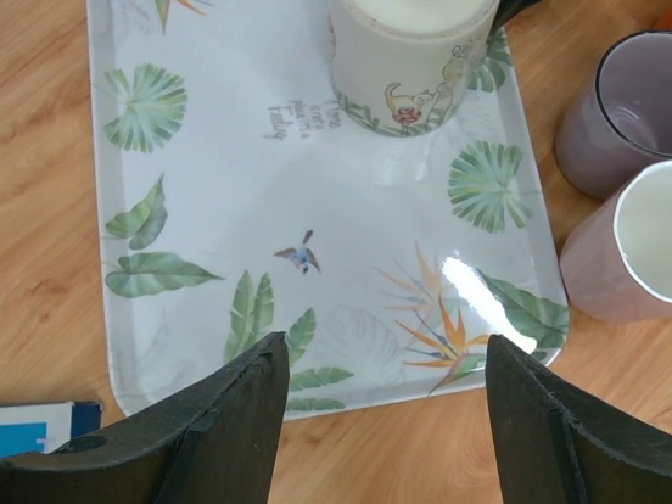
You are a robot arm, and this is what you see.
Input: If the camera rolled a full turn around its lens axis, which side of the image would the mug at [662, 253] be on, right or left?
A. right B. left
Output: A
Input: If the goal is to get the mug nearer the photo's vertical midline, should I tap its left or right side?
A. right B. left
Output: A
